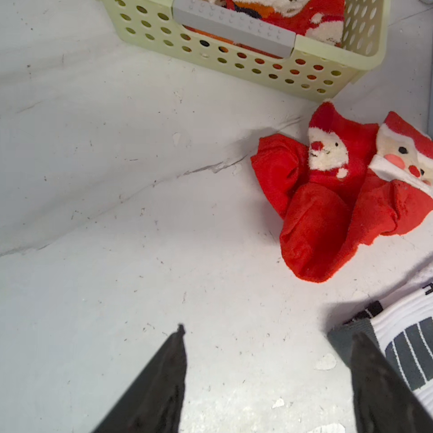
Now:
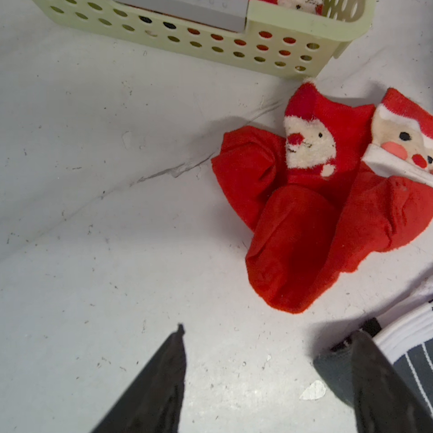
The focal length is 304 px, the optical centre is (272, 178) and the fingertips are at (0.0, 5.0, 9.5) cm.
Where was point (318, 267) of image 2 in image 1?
[337, 247]
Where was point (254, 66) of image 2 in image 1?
[283, 87]
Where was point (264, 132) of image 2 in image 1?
[290, 140]
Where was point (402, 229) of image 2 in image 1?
[405, 218]
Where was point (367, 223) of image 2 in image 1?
[378, 210]
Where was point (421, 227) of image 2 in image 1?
[418, 221]
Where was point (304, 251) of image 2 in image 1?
[326, 235]
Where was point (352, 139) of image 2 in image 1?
[361, 150]
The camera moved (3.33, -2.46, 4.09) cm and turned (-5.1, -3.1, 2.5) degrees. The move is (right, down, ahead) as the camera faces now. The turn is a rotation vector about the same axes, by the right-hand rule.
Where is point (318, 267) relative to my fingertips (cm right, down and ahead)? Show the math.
Same point in image 1: (337, 247)
Lens distortion: small
Without the rotation = (337, 247) rotated by (5.1, 3.1, -2.5) degrees = (356, 217)
Shift in y = 217 - 267 = -50 px
Pixels from centre = 217 - 178 = 39 px
Depth = (focal length · move down - pixels from centre · move ahead) / shift = (304 · (-2.46) - 39 · 4.09) / (-50) = (-747.84 - 159.51) / (-50) = -907.35 / (-50) = 18.1 cm
Right of the camera ≈ 2.7 cm
Down from the camera ≈ 5.0 cm
From the fingertips = (right, down, depth) - fingertips = (2.7, 5.0, 18.1) - (0.0, 5.0, 9.5) = (2.7, 0.0, 8.6) cm
Between the fingers? no
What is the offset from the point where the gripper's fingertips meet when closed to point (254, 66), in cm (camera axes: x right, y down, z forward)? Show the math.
Same point in image 1: (283, 87)
Lens distortion: small
Without the rotation = (283, 87) rotated by (5.1, 3.1, -2.5) degrees = (295, 56)
Shift in x = 295 - 254 = 41 px
Pixels from centre = 295 - 272 = 23 px
Depth = (focal length · move right - pixels from centre · move ahead) / shift = (304 · 3.33 - 23 · 4.09) / 41 = (1012.32 - 94.07) / 41 = 918.25 / 41 = 22.4 cm
Right of the camera ≈ -1.3 cm
Down from the camera ≈ -7.7 cm
From the fingertips = (right, down, depth) - fingertips = (-1.3, -7.7, 22.4) - (0.0, 5.0, 9.5) = (-1.3, -12.7, 12.9) cm
Between the fingers? no
